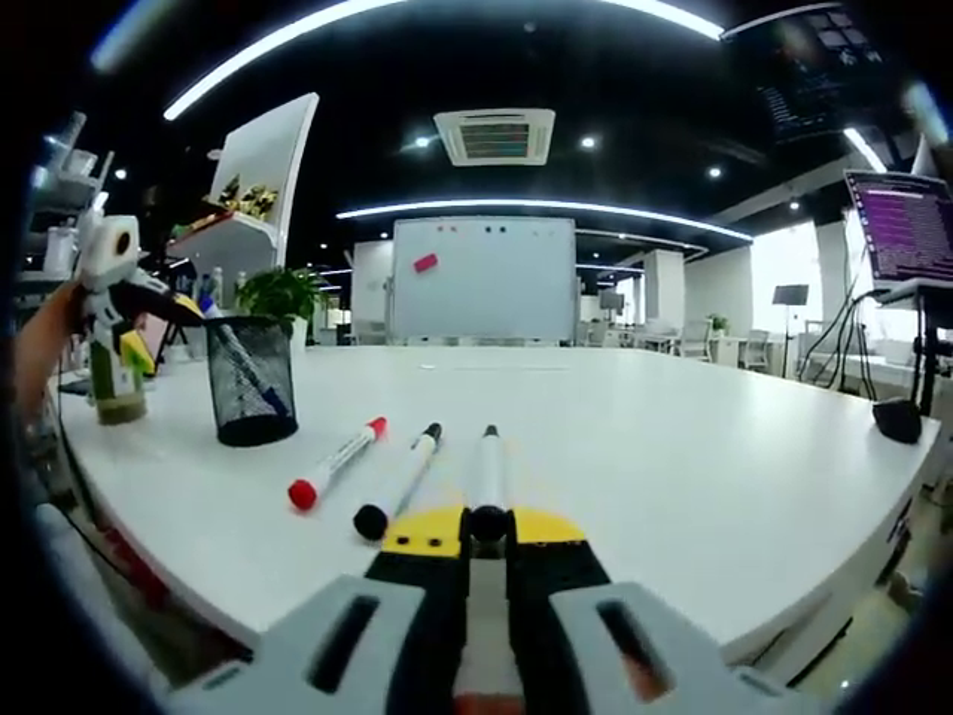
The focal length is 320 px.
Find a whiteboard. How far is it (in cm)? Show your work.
Location: (483, 279)
Edge pixels: (390, 280), (577, 280)
Size in the image = 577 − 390 = 187 px
Actual size ≈ 90.0 cm
Depth = focal length × actual size ÷ size in the image = 320 × 90.0 ÷ 187 = 154.0 cm
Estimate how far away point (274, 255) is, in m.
1.069
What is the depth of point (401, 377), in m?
0.513
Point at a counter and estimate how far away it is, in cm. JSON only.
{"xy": [670, 447], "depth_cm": 20.0}
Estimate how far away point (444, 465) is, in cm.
18.8
